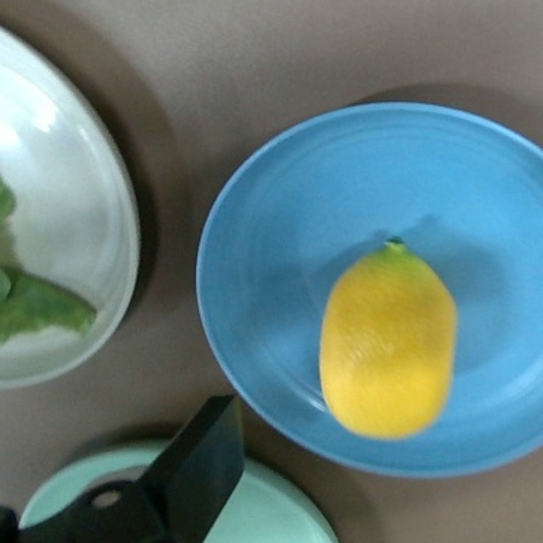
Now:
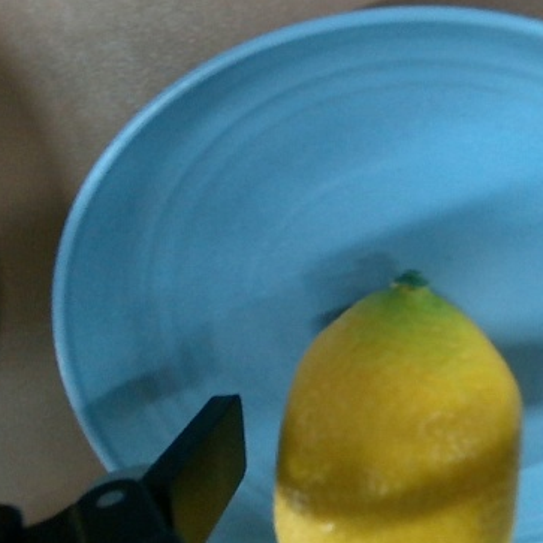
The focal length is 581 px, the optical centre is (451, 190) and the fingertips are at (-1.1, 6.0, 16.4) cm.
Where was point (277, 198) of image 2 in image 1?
[322, 196]
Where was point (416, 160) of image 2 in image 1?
[399, 177]
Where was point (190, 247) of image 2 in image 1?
[273, 225]
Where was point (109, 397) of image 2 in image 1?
[223, 319]
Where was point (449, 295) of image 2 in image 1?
[417, 253]
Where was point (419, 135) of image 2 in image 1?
[401, 164]
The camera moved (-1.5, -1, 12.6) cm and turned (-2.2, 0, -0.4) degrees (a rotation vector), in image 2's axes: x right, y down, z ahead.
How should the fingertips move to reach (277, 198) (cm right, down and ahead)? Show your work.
Match in image 1: (322, 196)
Lens distortion: too large to triangulate
Estimated depth ~ 15.5 cm
Right of the camera = (x - centre x) * depth / focal length = (277 - 451) * 15.5 / 581 = -4.6 cm
Down from the camera = (y - centre y) * depth / focal length = (198 - 190) * 15.5 / 581 = 0.2 cm
From the fingertips = (right, down, depth) - fingertips = (-4.6, 0.2, 15.5) - (-1.1, 6.0, 16.4) = (-3.5, -5.8, -0.9) cm
Between the fingers? no
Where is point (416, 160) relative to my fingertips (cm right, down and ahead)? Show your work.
Match in image 1: (399, 177)
Lens distortion: small, but there's too little parallax to triangulate reliably
Estimated depth ~ 14.9 cm
Right of the camera = (x - centre x) * depth / focal length = (416 - 451) * 14.9 / 581 = -0.9 cm
Down from the camera = (y - centre y) * depth / focal length = (160 - 190) * 14.9 / 581 = -0.8 cm
From the fingertips = (right, down, depth) - fingertips = (-0.9, -0.8, 14.9) - (-1.1, 6.0, 16.4) = (0.2, -6.8, -1.5) cm
Between the fingers? no
